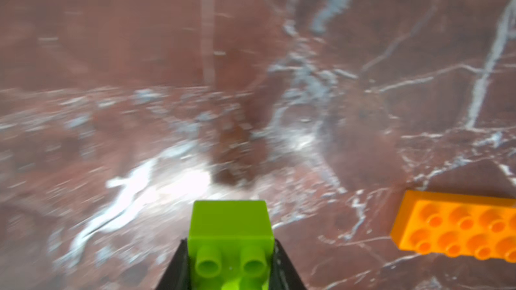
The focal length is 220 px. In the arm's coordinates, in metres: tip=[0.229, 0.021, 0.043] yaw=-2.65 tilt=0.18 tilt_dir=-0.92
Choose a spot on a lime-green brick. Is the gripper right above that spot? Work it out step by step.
Lime-green brick: pixel (228, 219)
Where the gripper would land: (229, 249)
Error right in the picture ≈ 0.000 m
Error up in the picture ≈ 0.016 m
Picture right, in the arm's axes = (cos(yaw), sin(yaw)) = (cos(-2.65), sin(-2.65)) = (-0.882, -0.472)
Picture up, in the arm's axes = (-sin(yaw), cos(yaw)) = (0.472, -0.882)
Move = error right * picture right + error up * picture up = 0.000 * (-0.882, -0.472) + 0.016 * (0.472, -0.882) = (0.008, -0.014) m
Goal = tip + move = (0.229, 0.021) + (0.008, -0.014) = (0.237, 0.007) m
Distance to move = sqrt(0.008^2 + (-0.014)^2) = 0.016 m
Lined up (within 0.02 m)? 0.016 < 0.02, so yes
